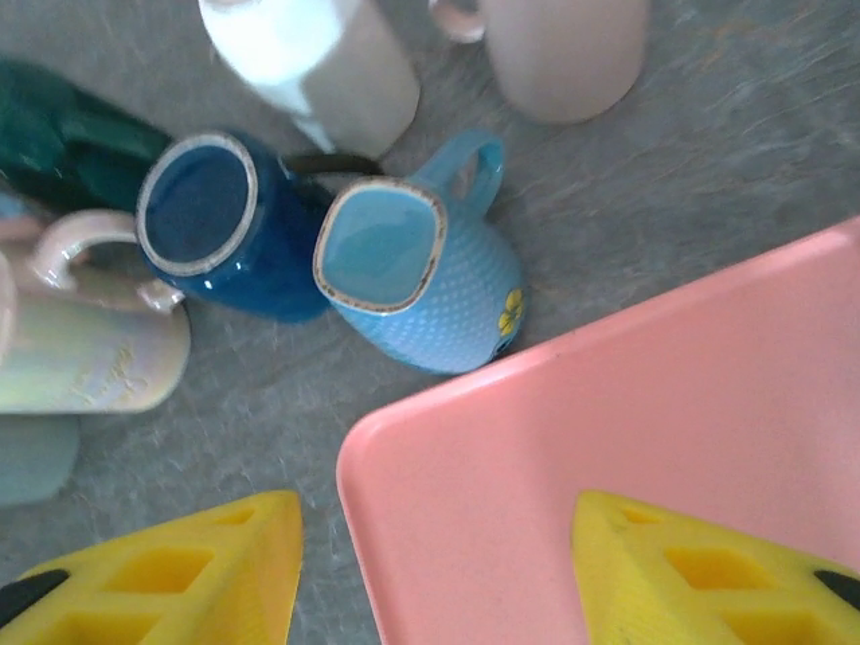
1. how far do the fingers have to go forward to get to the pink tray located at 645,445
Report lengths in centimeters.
The approach depth from the fingertips to the pink tray located at 645,445 is about 12.6 cm.
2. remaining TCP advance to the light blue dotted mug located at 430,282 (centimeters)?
Only counting the approach direction, the light blue dotted mug located at 430,282 is forward of the fingertip plane by 10.2 cm.
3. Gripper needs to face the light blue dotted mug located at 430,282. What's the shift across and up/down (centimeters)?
You point straight at the light blue dotted mug located at 430,282 after moving 0.2 cm left and 0.3 cm up.
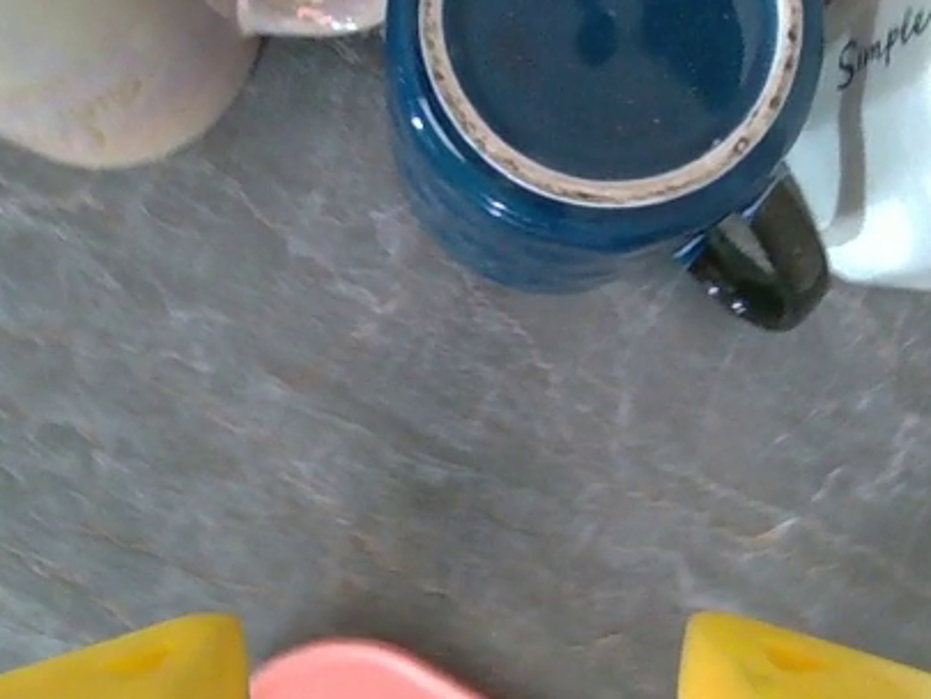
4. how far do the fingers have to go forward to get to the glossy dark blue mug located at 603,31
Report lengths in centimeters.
The approach depth from the fingertips to the glossy dark blue mug located at 603,31 is about 10.1 cm.
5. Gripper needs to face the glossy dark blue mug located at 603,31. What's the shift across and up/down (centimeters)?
You point straight at the glossy dark blue mug located at 603,31 after moving 2.5 cm right and 4.8 cm up.
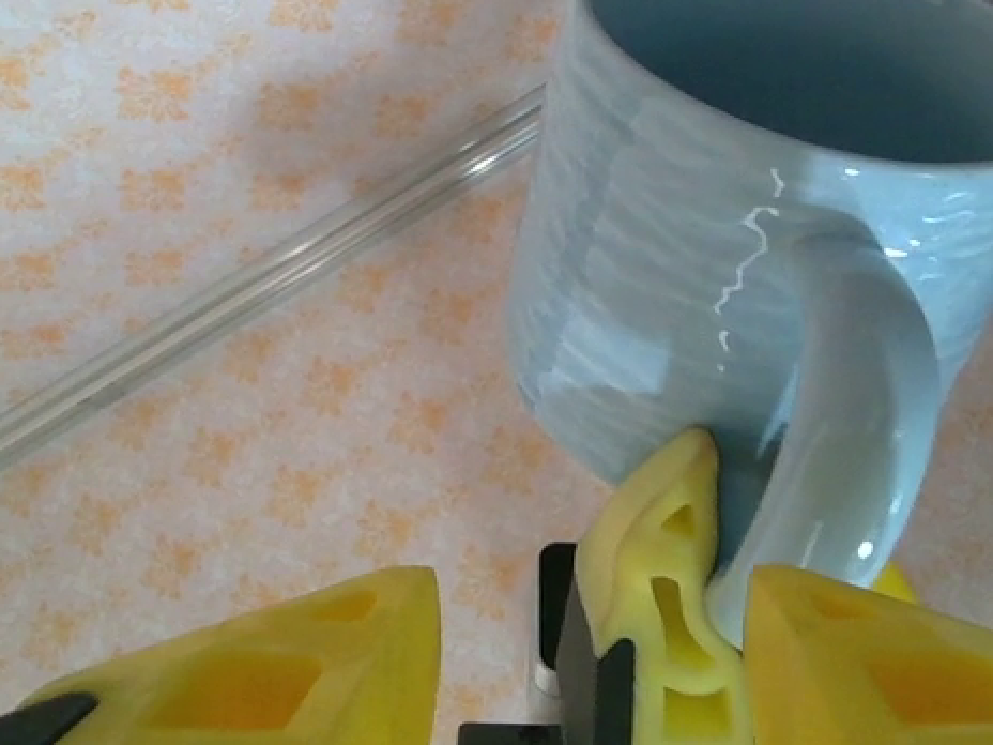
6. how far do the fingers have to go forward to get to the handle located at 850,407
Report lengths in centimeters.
The approach depth from the fingertips to the handle located at 850,407 is about 1.7 cm.
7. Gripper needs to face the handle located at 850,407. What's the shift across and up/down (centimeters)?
You point straight at the handle located at 850,407 after moving 3.1 cm right and 1.5 cm up.
